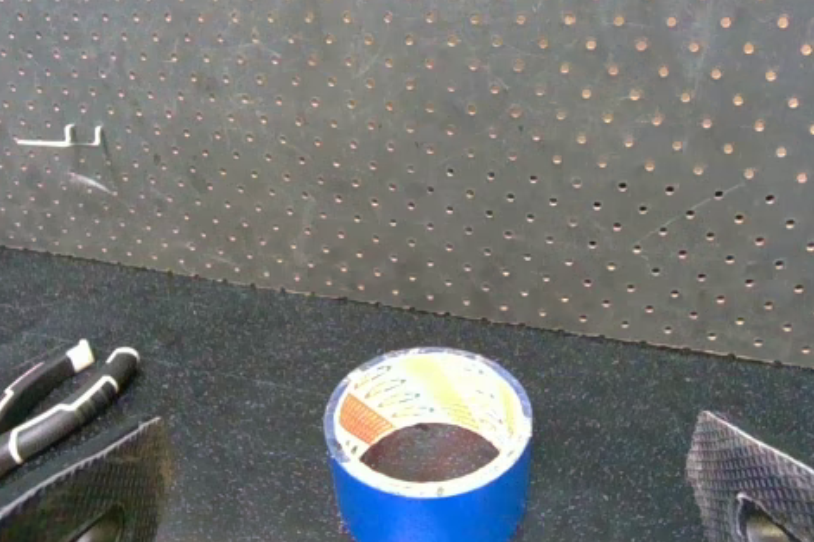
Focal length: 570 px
the tape roll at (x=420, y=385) distance (gripper tips) (cm) = 19.9
end effector aim correction toward the pliers (cm; positive means right and down) = (-22.5, 15.3)
the pegboard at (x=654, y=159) L-R distance from jaws (cm; positive means right) = 12.2
end effector to the pliers axial (cm) = 13.2
